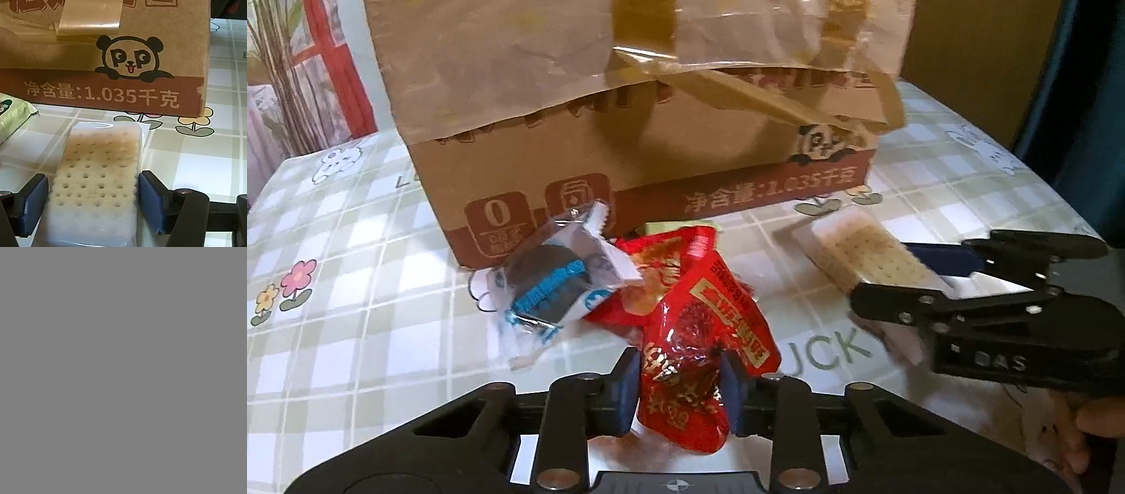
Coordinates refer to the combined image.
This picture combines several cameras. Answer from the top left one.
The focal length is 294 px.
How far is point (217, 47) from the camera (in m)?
0.303
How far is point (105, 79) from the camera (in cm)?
21.3
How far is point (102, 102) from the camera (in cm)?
22.6
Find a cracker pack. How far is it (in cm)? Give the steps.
Position in the image: (98, 178)
Opposite edges: (53, 187), (136, 192)
Size in the image = √((136 - 53)² + (192 - 187)²) = 83 px
True size ≈ 3.9 cm
Depth = focal length · true size / size in the image = 294 · 3.9 / 83 = 13.8 cm
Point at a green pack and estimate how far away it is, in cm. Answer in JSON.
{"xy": [12, 119], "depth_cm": 22.4}
